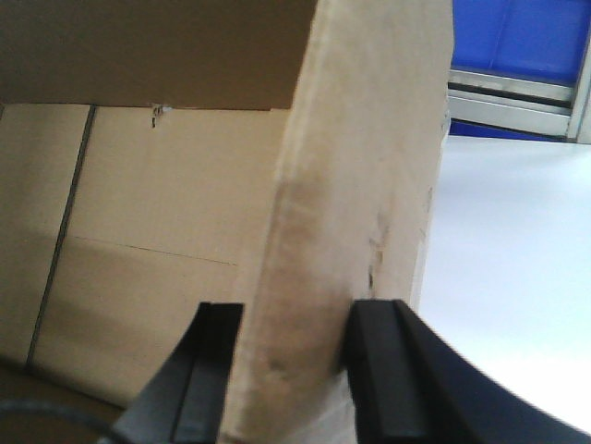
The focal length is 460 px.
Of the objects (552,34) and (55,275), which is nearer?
(55,275)

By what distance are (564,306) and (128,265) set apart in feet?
1.498

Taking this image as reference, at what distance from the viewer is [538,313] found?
1.680ft

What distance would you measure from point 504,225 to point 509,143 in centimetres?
20.5

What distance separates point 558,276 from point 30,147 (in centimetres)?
59.3

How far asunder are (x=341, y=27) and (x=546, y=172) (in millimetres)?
706

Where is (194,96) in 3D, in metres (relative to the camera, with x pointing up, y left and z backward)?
(0.089, 0.082, -0.377)

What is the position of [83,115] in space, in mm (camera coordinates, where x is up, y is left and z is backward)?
(87, 203, -446)

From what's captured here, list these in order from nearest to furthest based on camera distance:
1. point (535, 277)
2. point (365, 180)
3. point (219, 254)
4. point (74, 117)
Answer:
point (365, 180), point (219, 254), point (74, 117), point (535, 277)

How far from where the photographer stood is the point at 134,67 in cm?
34.5

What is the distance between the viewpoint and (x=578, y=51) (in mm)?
646

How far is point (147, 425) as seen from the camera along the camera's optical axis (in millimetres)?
70

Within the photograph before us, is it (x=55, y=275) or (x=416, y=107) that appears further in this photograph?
(x=55, y=275)

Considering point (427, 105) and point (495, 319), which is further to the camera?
point (495, 319)

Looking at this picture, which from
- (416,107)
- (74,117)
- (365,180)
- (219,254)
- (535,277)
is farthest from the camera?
(535,277)

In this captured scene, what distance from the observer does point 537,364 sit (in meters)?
0.466

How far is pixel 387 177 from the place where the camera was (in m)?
0.132

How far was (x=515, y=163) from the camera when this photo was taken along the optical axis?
2.377 feet

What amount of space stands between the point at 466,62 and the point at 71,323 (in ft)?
2.140

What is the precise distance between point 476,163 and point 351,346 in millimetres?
704

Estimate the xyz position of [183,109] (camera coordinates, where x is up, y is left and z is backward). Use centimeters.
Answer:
(8.5, 9.9, -40.8)

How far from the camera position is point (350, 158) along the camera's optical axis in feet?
0.331

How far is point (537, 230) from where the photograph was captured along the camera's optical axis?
608 mm
